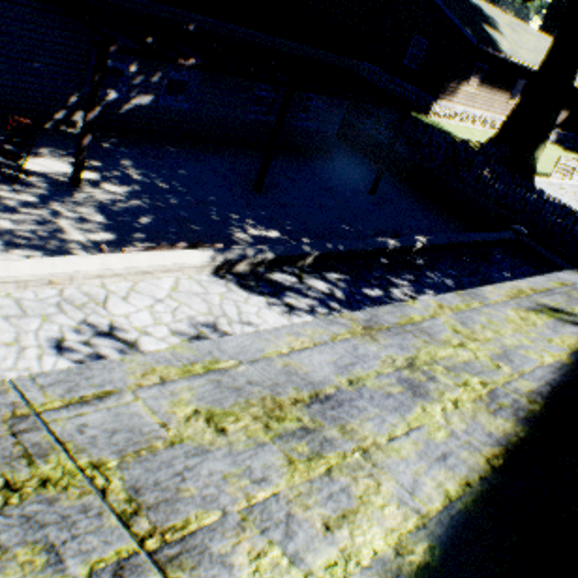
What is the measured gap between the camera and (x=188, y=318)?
332 inches

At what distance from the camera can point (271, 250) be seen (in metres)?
10.3

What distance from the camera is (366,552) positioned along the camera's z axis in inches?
73.7

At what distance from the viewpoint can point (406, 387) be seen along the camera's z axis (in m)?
2.90

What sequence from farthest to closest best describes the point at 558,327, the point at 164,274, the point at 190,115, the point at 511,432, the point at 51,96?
1. the point at 190,115
2. the point at 51,96
3. the point at 164,274
4. the point at 558,327
5. the point at 511,432

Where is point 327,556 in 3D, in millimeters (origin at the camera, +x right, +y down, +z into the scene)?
(127, 784, 1835)

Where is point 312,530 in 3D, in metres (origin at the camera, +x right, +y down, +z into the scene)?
(0.09, 0.74, 1.93)

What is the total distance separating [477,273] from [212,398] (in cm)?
1203

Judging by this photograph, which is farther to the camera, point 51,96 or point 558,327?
point 51,96

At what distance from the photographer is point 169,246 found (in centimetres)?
987

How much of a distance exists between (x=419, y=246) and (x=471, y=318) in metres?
9.33

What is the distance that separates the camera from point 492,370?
327 cm

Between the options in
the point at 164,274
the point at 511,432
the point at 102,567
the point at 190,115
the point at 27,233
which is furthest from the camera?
the point at 190,115

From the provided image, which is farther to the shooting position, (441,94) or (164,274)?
(441,94)

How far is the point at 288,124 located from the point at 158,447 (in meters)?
18.5

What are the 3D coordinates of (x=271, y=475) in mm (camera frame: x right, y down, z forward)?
(-45, 633, 2138)

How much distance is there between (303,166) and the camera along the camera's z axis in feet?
64.0

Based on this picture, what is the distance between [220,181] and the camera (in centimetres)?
1594

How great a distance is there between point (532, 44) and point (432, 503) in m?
41.2

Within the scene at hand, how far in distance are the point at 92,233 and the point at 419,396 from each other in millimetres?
9808

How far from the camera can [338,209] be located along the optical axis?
17125mm

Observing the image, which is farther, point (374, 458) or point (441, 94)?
point (441, 94)

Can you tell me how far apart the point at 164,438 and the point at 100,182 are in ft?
39.9
